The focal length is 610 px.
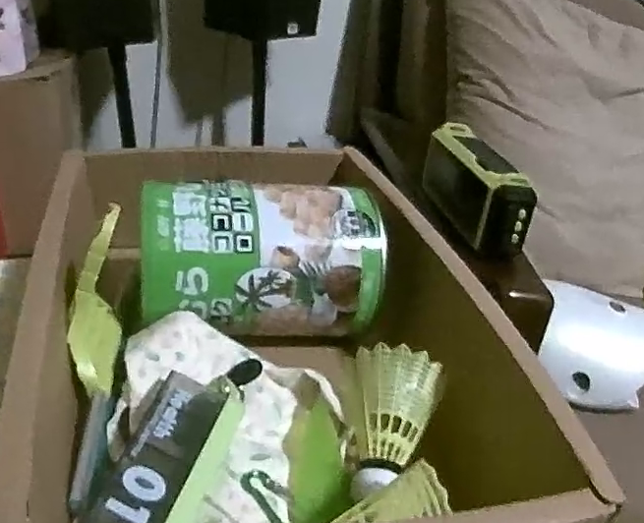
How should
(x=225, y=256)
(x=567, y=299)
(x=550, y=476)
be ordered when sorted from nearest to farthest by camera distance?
(x=550, y=476) < (x=225, y=256) < (x=567, y=299)

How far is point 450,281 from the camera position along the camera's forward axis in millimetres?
339

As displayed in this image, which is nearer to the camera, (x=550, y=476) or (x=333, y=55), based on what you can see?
(x=550, y=476)

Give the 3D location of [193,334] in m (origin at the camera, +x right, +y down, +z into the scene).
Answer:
(-0.071, 0.040, 0.328)

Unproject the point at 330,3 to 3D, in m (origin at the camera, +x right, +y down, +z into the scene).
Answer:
(0.048, -0.499, 1.114)

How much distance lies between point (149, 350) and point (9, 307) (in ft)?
0.52

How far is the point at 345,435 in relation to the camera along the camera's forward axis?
31.4 centimetres

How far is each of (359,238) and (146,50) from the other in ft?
2.88

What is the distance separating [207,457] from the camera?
0.860 ft

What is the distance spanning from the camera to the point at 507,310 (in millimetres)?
550

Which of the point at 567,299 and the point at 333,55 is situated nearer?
the point at 567,299

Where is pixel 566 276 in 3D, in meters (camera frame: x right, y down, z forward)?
(0.406, 0.009, 0.940)

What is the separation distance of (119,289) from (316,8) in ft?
2.36

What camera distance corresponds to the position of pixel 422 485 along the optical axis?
231 mm

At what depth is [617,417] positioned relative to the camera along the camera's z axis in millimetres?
683

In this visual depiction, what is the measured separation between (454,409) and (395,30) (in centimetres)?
92.7

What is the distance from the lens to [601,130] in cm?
94.9

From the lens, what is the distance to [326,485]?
28.6 centimetres

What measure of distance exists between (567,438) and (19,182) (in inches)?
28.89

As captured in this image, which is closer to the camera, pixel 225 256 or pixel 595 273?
pixel 225 256

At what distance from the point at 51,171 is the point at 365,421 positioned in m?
0.62

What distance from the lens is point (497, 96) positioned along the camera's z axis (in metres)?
0.90

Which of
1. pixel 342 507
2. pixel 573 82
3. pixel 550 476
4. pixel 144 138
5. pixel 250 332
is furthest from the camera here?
pixel 144 138
